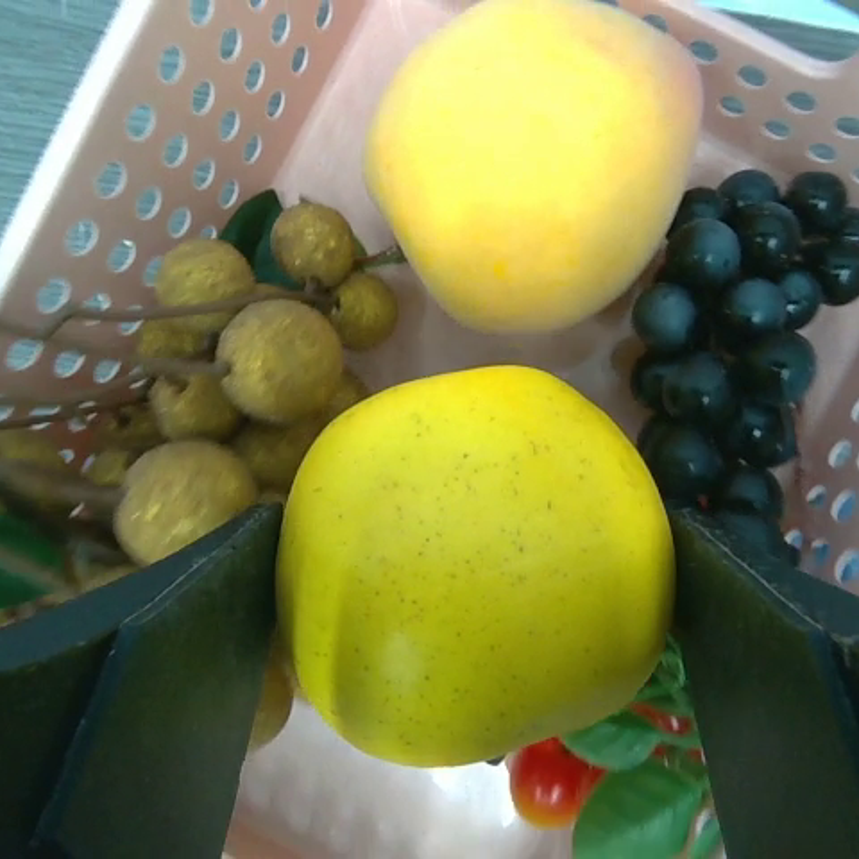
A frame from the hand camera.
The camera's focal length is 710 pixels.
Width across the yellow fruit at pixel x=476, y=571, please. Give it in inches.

2.8

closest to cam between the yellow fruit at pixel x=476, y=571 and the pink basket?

yellow fruit

